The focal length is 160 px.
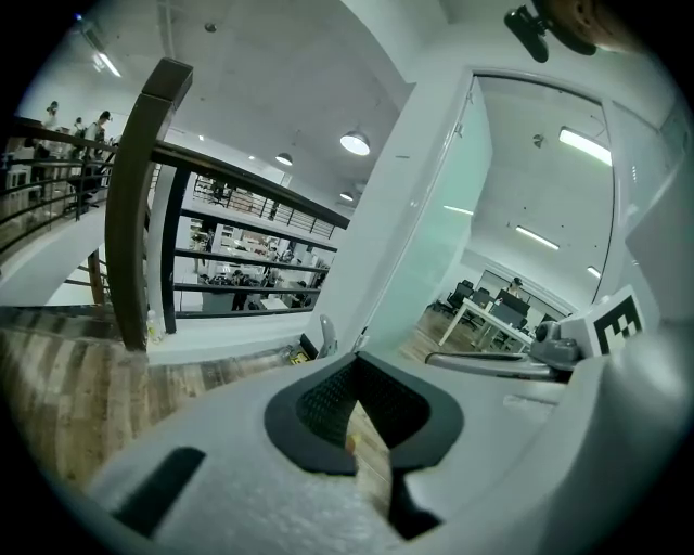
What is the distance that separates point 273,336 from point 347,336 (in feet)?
1.652

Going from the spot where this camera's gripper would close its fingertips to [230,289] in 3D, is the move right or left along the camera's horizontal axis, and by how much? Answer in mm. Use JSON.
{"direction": "left", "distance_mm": 675}

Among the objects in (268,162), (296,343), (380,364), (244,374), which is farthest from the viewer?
(268,162)

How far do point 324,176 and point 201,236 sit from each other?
471.5 centimetres

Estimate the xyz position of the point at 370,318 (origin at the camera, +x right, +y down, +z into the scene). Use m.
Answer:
(0.104, 0.238, 0.896)

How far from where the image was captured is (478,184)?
117.7cm

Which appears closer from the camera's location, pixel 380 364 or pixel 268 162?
pixel 380 364

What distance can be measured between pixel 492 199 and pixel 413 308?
4579 millimetres

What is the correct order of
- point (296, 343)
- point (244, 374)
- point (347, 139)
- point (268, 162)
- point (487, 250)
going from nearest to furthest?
point (244, 374)
point (296, 343)
point (347, 139)
point (268, 162)
point (487, 250)

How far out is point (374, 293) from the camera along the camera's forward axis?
2.825ft

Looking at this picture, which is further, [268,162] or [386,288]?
[268,162]

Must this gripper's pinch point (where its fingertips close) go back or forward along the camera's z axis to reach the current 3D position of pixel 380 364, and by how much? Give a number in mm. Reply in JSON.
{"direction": "back", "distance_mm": 19}

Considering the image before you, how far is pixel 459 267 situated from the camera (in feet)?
15.696

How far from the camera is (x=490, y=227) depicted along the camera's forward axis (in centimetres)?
414.2

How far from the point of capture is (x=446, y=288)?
16.242 feet

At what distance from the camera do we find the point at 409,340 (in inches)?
78.86

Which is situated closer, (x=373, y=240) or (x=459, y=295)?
(x=373, y=240)

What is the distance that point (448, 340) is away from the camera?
2.552 m

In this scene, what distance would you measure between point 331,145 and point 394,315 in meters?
4.878

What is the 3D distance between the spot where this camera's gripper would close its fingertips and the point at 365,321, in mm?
818

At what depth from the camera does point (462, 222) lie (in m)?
1.239

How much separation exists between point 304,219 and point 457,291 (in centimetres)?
571.3

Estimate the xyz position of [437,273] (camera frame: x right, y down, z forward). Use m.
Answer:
(0.737, -0.017, 1.318)

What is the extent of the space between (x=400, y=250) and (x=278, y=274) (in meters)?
4.731

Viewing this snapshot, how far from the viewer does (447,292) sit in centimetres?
491.1

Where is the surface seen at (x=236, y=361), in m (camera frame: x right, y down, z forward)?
(-0.677, 0.508, 0.788)

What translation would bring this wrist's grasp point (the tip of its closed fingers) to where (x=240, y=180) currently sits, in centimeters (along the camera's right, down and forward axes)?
(-47.8, -45.6, 44.6)
